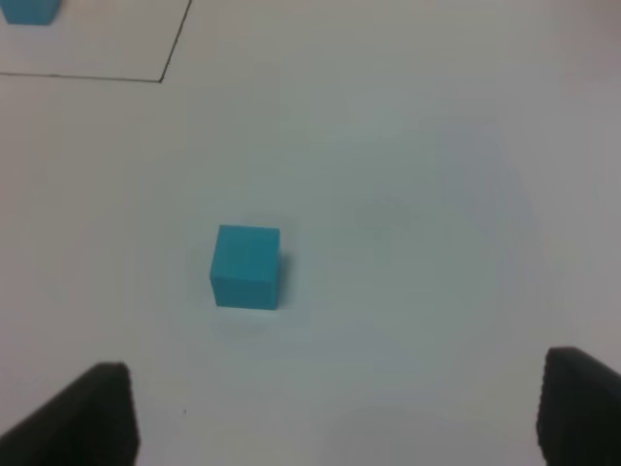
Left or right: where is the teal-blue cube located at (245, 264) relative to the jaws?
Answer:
Left
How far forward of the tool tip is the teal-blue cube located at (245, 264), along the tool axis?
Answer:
~9.5 inches
